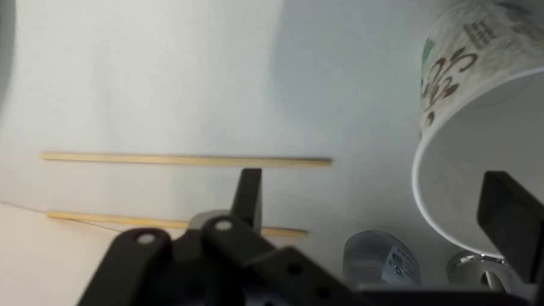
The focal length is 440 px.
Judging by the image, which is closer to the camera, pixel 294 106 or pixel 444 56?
pixel 444 56

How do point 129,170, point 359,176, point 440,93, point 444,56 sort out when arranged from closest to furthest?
point 440,93
point 444,56
point 359,176
point 129,170

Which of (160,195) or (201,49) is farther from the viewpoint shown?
(160,195)

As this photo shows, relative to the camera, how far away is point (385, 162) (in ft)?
0.987

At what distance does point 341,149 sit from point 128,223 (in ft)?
0.649

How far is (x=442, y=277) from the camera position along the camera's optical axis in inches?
13.98

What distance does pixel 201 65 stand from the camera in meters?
0.282

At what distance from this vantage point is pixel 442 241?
333 mm

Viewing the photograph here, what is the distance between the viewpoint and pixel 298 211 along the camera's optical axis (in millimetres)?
342

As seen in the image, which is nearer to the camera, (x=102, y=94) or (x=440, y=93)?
(x=440, y=93)

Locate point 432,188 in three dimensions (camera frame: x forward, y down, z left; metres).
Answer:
(0.166, 0.014, -0.061)

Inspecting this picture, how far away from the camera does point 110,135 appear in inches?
12.98

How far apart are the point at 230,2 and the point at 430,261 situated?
0.812 ft

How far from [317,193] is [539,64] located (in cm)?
20.6

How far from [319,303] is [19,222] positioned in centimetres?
37.4

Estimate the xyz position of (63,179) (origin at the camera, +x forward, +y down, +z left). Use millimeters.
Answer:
(366, 21, 169)

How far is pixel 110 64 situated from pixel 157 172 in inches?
3.56

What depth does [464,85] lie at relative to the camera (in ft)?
0.503

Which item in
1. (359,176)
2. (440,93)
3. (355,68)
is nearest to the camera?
(440,93)

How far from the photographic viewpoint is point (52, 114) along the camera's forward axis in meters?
0.327

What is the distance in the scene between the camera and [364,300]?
0.270 ft

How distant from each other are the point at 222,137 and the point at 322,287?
232mm

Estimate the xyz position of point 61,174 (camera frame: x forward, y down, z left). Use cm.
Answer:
(36.4, 1.8, 17.0)
